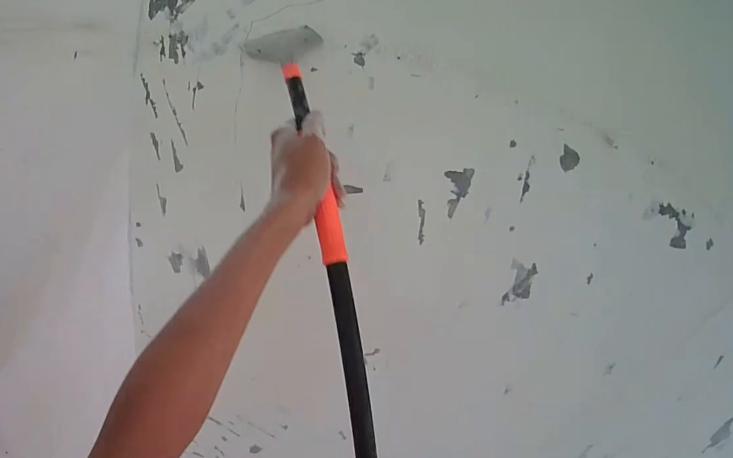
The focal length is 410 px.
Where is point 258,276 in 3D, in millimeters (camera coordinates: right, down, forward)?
(-95, 41, 348)

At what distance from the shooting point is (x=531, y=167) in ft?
1.709

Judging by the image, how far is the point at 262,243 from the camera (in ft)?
1.146

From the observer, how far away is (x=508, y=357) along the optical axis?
2.086ft

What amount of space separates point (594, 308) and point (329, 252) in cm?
46.6

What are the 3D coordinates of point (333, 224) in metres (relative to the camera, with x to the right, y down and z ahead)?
(-0.033, -0.005, 0.410)

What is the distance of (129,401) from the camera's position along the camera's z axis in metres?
0.265

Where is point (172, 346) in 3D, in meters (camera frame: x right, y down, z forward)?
(-0.156, 0.095, 0.294)

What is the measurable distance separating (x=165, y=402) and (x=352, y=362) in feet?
0.586

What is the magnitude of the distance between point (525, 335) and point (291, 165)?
46.3cm

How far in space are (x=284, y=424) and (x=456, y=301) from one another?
0.457 metres

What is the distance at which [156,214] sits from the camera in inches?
23.62

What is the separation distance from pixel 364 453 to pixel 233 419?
560mm

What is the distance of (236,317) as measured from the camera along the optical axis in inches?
12.94

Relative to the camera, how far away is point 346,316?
391 millimetres

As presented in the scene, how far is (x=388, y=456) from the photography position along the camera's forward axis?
75.1cm

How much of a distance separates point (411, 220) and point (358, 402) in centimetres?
27.6

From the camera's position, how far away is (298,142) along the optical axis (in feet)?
1.296
